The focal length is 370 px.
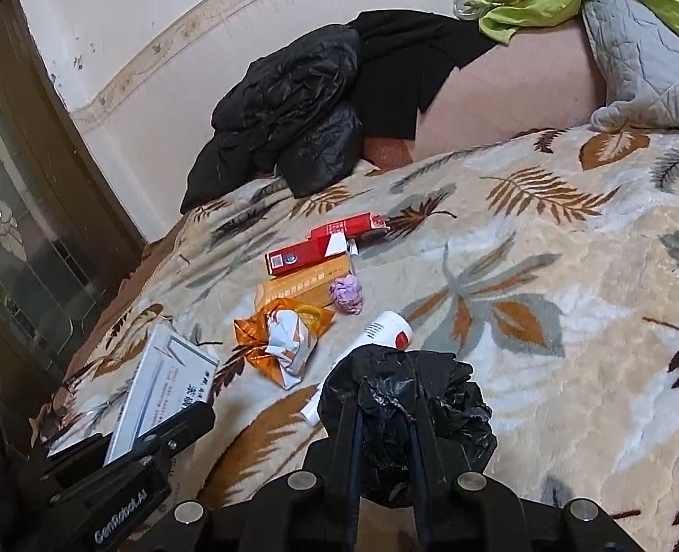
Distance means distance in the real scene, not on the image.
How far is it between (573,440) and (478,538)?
135mm

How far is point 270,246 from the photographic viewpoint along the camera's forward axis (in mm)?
533

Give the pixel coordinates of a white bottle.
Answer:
(381, 335)

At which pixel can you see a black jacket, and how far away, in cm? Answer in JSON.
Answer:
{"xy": [291, 122], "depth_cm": 63.6}

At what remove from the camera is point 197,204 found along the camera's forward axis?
32.03 inches

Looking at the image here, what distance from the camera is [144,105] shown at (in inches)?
38.43

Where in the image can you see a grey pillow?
[657,74]

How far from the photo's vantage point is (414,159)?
64.3 cm

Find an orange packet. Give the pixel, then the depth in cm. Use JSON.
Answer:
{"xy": [303, 290], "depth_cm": 34.9}

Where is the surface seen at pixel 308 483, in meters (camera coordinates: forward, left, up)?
(0.069, 0.008, -0.044)

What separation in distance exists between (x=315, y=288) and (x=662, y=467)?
305 mm

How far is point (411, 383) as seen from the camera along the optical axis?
0.12 meters

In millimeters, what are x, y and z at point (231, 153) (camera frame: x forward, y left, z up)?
(724, 229, 259)

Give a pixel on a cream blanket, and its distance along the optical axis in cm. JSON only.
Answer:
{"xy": [597, 284], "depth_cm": 22.5}

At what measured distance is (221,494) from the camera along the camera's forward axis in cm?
21.5

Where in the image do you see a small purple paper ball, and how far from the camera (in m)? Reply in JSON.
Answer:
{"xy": [348, 293], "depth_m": 0.316}

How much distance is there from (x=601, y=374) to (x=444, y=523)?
17.1 cm

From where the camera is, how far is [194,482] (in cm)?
23.2

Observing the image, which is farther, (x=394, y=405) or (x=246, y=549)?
(x=394, y=405)

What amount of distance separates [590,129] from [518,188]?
247 mm

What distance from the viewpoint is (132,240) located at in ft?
3.72

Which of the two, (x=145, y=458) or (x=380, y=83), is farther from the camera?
(x=380, y=83)

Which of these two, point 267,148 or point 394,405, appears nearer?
point 394,405
